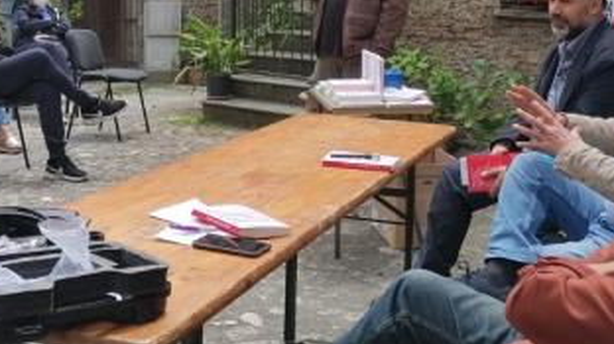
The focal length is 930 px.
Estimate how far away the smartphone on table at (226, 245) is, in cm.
227.0
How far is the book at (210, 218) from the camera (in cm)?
245.7
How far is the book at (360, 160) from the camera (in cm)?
322.9
